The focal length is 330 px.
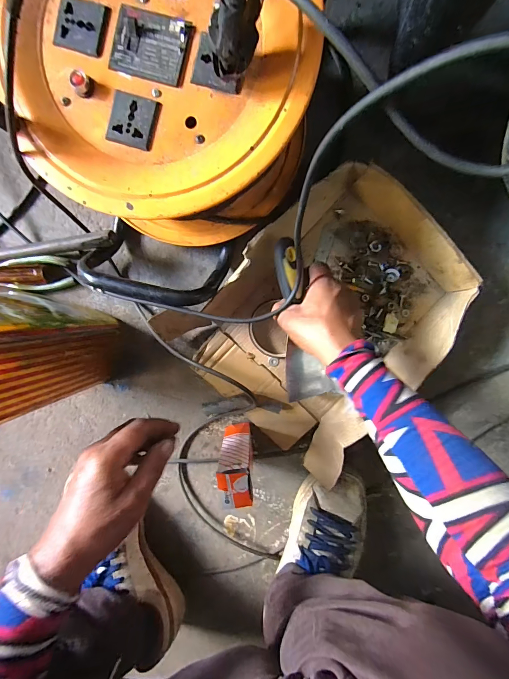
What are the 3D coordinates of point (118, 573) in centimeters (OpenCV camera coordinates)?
(-18.6, 31.9, 44.8)

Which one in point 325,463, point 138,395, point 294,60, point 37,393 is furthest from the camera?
point 138,395

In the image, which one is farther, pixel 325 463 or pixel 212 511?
pixel 212 511

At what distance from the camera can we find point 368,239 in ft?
1.489

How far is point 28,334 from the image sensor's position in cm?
30.2

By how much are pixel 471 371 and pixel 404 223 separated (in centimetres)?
24.3

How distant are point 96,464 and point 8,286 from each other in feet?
1.184

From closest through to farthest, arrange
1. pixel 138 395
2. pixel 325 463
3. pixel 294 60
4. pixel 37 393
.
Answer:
pixel 294 60 < pixel 37 393 < pixel 325 463 < pixel 138 395

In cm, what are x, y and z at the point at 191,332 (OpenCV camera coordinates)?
(-9.3, -1.1, 48.6)

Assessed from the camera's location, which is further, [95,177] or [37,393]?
[37,393]

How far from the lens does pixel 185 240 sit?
44.8 centimetres

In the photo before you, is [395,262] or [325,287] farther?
[395,262]

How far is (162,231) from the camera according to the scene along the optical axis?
1.461 feet

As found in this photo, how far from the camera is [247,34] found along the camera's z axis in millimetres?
239

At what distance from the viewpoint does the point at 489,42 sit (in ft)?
0.487

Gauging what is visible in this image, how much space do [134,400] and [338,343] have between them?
332mm

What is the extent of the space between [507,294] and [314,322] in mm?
331

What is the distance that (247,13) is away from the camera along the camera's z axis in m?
0.230

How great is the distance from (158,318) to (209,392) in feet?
0.450

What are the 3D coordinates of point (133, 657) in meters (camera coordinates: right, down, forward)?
(-0.148, 0.390, 0.403)

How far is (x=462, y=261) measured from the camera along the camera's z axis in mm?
389

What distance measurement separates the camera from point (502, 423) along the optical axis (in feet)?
1.556

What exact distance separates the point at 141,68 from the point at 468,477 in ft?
1.415
